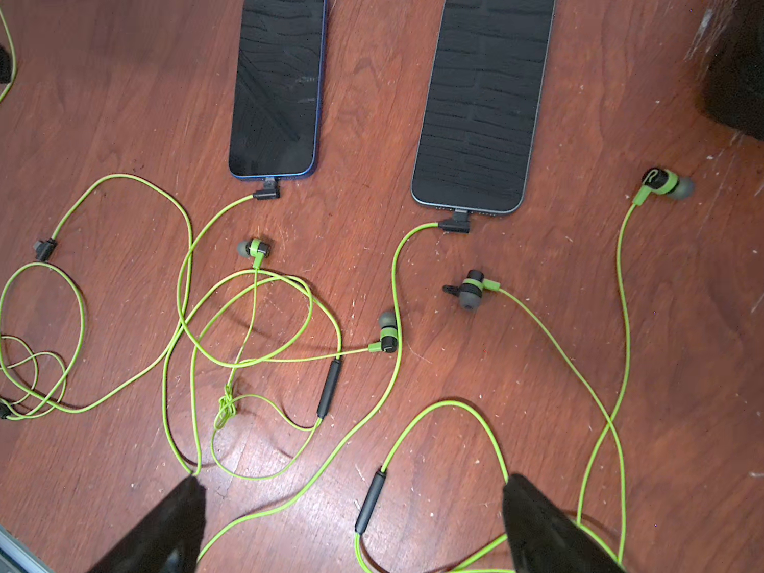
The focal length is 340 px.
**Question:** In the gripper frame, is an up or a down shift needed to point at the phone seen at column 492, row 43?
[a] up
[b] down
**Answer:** [a]

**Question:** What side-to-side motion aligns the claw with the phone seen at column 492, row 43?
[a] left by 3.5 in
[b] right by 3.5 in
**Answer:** [b]

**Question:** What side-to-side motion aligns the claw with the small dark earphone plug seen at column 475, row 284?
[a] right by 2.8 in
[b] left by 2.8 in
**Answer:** [a]

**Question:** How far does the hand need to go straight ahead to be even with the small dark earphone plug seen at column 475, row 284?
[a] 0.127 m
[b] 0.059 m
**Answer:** [a]

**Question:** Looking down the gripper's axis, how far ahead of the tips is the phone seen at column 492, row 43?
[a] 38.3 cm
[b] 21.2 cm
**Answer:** [b]

